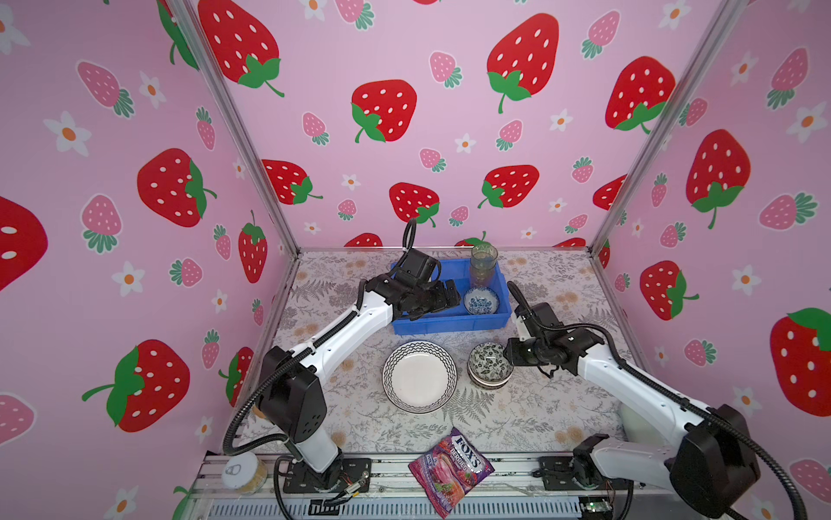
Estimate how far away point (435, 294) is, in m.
0.744
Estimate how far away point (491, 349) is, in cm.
87.7
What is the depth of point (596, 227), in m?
1.210
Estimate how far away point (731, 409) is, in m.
0.431
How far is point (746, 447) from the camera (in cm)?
42.2
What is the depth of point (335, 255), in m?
1.221
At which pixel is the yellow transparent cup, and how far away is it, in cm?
(483, 271), 100.9 cm
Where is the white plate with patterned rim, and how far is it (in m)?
(418, 376), 0.890 m
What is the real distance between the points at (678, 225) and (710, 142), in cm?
20.9
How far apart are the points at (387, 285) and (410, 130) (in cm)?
55.5
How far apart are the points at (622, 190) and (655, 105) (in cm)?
26.2
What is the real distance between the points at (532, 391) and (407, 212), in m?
0.725
